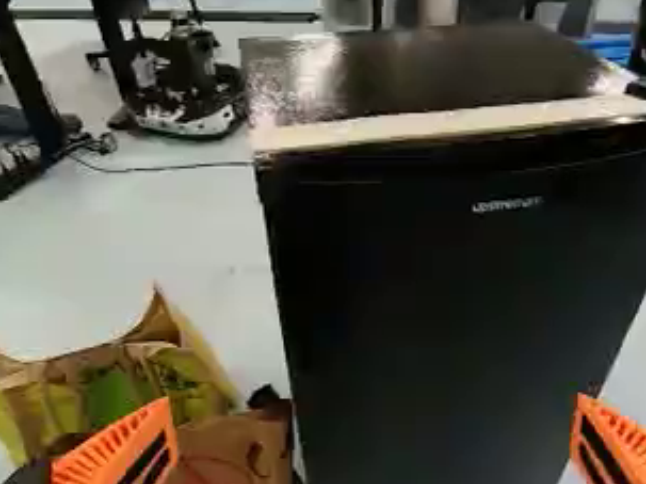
Looking at the surface at <271, 342> and the fridge near <455, 323>, the camera sits closer to the fridge near <455, 323>.
The range from the camera to the surface at <173, 84> is 247.9cm.
Depth-wise, of the surface at <180, 288> and the surface at <482, 263>, the nearer is the surface at <482, 263>.
From the lens, the surface at <71, 218> is about 193.7cm away.
Seen from the camera, the surface at <493, 297> lies at a depth of 54.6cm.
As the crow flies, the surface at <271, 342> to the fridge near <455, 323> is 86.3cm.
